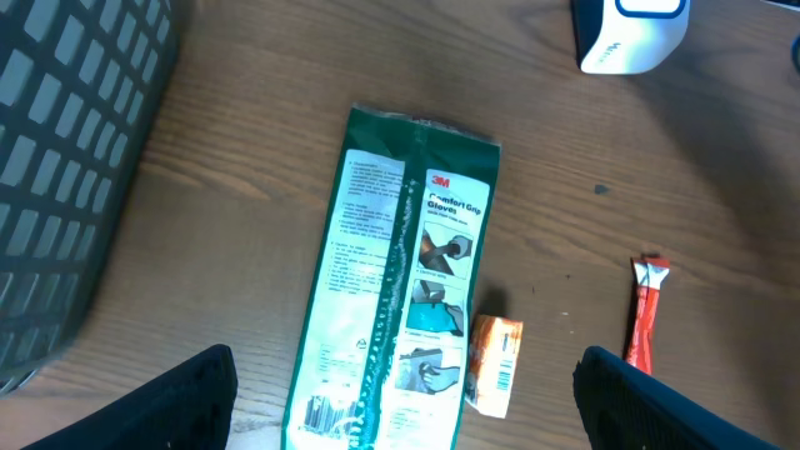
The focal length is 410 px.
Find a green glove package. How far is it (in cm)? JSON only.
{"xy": [376, 393], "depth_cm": 31.0}
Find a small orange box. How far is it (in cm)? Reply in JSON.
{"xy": [495, 341], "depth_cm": 32.1}
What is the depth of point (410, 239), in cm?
32.8
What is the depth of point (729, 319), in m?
0.41
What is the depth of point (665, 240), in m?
0.41
